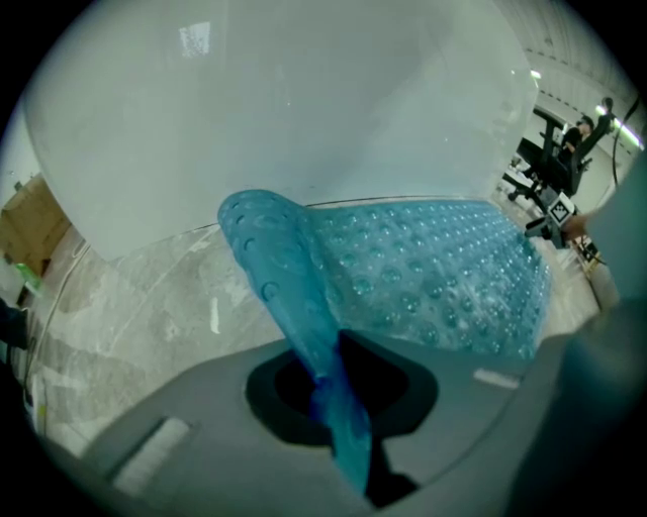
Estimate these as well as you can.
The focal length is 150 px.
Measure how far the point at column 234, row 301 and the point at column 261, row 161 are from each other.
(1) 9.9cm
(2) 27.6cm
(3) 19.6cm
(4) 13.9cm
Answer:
3
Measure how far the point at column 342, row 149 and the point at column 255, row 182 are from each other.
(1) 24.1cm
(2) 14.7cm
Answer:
2
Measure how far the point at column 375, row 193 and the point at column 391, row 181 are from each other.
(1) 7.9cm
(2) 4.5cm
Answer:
2
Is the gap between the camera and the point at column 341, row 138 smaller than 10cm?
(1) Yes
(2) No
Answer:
2
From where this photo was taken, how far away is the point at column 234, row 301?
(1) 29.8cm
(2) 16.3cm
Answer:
2
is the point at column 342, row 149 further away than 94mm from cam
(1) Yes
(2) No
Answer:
1
